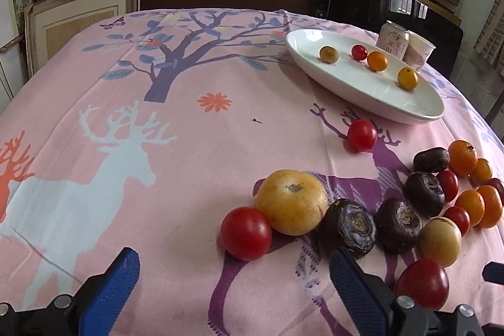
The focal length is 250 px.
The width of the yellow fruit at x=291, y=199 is 0.041 m.
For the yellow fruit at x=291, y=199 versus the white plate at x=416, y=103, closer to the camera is the yellow fruit.
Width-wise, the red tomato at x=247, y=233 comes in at 0.027 m.
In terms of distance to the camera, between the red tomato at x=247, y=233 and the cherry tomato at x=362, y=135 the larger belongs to the cherry tomato.
